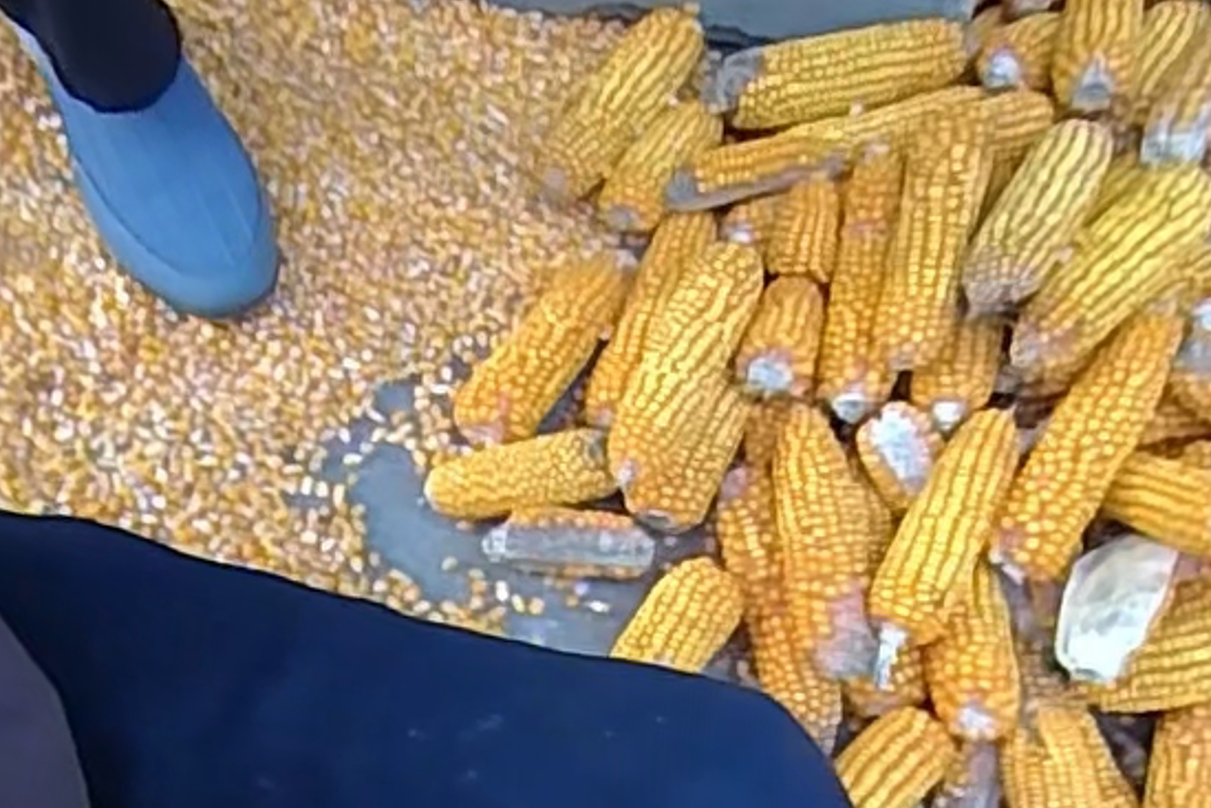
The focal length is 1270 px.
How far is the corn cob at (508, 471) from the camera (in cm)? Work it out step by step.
Opposite edges: (427, 497), (607, 461)
Physical size ≈ 11.0 cm
Size in pixels = √((607 - 427)² + (497 - 461)²) = 184 px
Depth = focal length · physical size / size in pixels = 1270 · 11.0 / 184 = 75.9 cm
